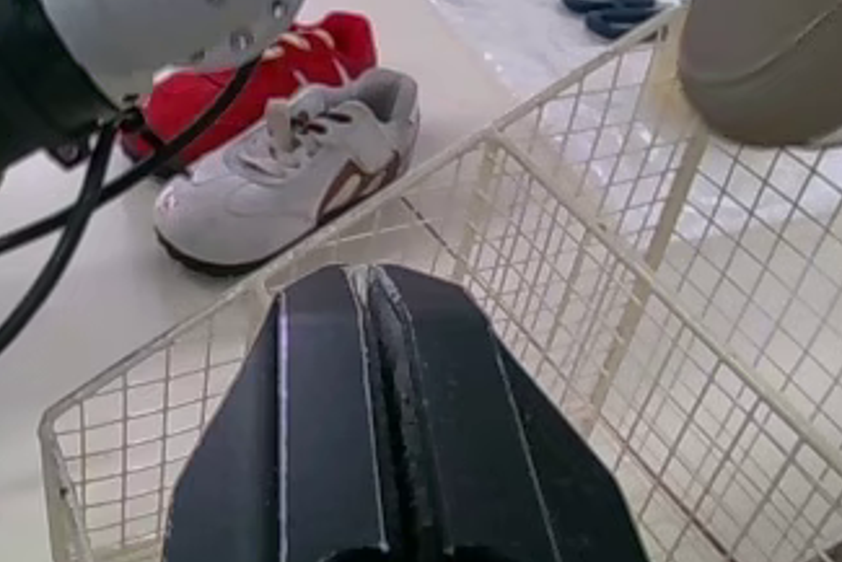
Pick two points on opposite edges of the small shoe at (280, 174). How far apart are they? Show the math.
True span ≈ 16.1 cm
Edge pixels: (166, 247), (416, 89)
Span in pixels = √((416 - 166)² + (247 - 89)²) = 296 px
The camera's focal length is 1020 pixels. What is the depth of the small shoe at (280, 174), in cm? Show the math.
Distance = focal length · true span / span in pixels = 1020 · 16.1 / 296 = 55.5 cm
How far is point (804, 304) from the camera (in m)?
0.518
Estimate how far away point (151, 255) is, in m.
0.518
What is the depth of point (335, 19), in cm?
60.7
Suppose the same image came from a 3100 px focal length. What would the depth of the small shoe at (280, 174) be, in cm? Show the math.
Distance = focal length · true span / span in pixels = 3100 · 16.1 / 296 = 168.6 cm
